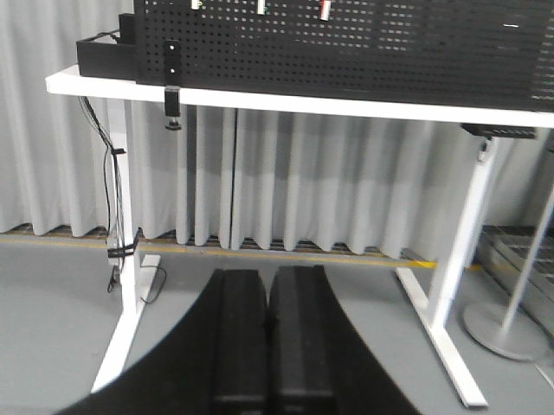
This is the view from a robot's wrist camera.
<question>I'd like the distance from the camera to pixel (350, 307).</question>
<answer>About 1.57 m.</answer>
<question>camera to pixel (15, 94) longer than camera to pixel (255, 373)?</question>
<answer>Yep.</answer>
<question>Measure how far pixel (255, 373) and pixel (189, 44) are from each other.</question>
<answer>About 0.88 m.</answer>
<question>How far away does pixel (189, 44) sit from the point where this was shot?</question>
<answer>About 0.87 m.</answer>
